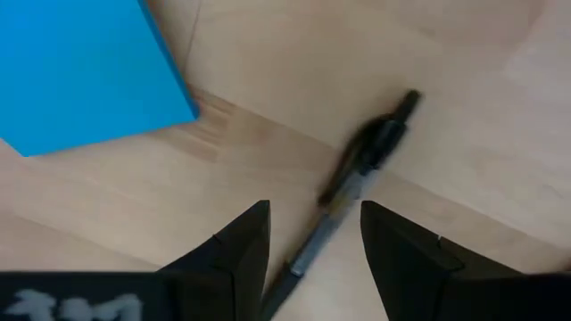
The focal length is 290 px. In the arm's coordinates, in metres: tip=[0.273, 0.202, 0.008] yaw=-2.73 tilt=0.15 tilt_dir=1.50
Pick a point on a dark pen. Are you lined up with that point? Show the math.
Dark pen: at (358, 174)
Spot straight below the gripper: (313, 193)
Error right in the picture ≈ 0.016 m
Error up in the picture ≈ 0.014 m
Picture right, in the arm's axes = (cos(yaw), sin(yaw)) = (cos(-2.73), sin(-2.73)) = (-0.916, -0.400)
Picture up, in the arm's axes = (-sin(yaw), cos(yaw)) = (0.400, -0.916)
Move = error right × picture right + error up × picture up = 0.016 × (-0.916, -0.400) + 0.014 × (0.400, -0.916) = (-0.009, -0.019) m
New position = tip + move = (0.273, 0.202) + (-0.009, -0.019) = (0.264, 0.183) m
Length of the move = √((-0.009)² + (-0.019)²) = 0.021 m
Lined up (within 0.02 m)? 0.021 ≥ 0.02, so no
